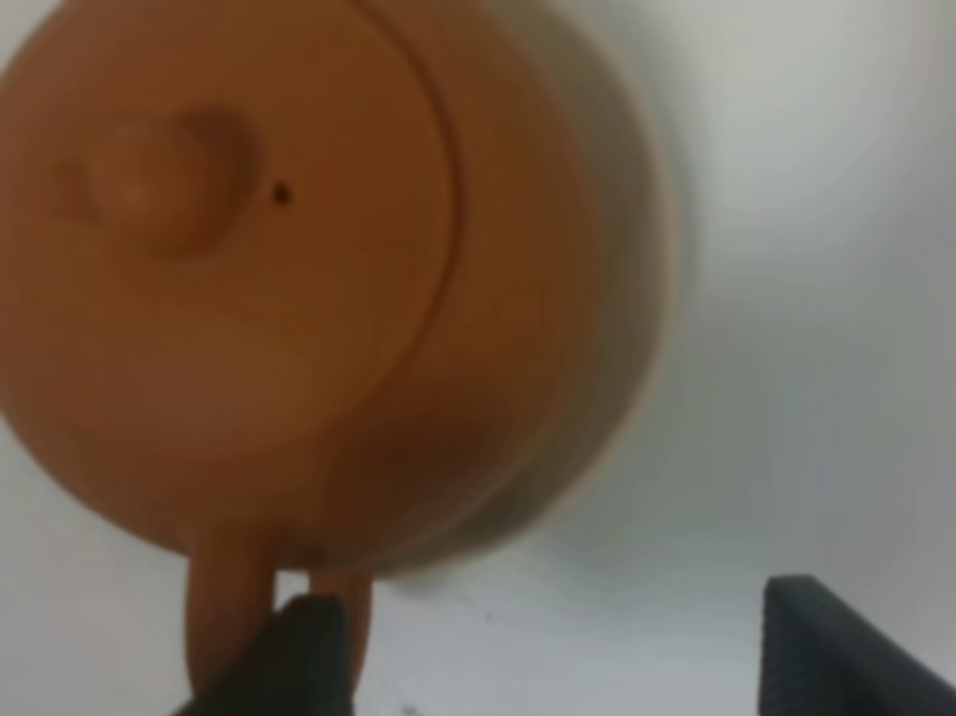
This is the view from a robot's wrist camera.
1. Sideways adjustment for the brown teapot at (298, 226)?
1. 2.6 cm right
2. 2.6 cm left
2.
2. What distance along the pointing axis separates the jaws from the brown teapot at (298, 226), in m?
0.005 m
